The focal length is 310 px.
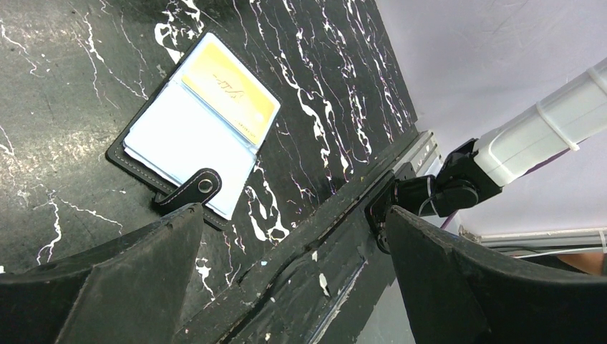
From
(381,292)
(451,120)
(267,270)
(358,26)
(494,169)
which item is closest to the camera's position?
(267,270)

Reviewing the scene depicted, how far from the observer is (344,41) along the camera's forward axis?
0.494 metres

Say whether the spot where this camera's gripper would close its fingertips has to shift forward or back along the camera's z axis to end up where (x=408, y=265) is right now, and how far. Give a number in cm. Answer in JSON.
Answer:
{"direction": "back", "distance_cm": 3.0}

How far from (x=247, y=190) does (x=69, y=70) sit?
15.5 centimetres

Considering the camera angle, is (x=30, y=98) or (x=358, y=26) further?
(x=358, y=26)

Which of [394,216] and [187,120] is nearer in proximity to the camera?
[394,216]

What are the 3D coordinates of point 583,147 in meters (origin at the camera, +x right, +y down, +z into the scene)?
(0.530, -0.050, 0.567)

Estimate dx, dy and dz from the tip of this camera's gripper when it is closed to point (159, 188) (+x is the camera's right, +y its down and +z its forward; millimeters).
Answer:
(-95, -8, 68)

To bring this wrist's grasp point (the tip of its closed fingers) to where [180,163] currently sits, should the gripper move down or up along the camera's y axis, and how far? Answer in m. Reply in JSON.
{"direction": "up", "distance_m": 0.027}

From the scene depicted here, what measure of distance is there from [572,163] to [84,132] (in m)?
0.769

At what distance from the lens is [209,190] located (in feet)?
0.694

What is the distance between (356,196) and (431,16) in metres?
0.439

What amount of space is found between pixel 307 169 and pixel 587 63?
1.789 feet

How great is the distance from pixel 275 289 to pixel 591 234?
67.2 cm

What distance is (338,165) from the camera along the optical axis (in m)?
0.404

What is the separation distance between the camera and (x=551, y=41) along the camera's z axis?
536 millimetres

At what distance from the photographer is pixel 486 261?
0.080 metres

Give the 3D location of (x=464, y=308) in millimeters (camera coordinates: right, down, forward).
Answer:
(44, 35, 81)

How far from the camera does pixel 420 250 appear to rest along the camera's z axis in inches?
4.26

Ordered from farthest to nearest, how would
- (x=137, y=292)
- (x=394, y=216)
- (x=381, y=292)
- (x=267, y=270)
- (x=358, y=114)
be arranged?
(x=358, y=114), (x=381, y=292), (x=267, y=270), (x=394, y=216), (x=137, y=292)

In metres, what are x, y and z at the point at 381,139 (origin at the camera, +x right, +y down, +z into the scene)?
(0.139, -0.060, 0.517)

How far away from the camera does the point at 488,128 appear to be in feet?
2.115

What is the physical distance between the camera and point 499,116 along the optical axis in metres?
0.625

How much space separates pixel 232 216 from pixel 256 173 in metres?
0.051

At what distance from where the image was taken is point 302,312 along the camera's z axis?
1.001 feet

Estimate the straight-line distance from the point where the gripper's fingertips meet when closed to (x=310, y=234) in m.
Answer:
0.198

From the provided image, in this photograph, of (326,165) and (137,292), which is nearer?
(137,292)
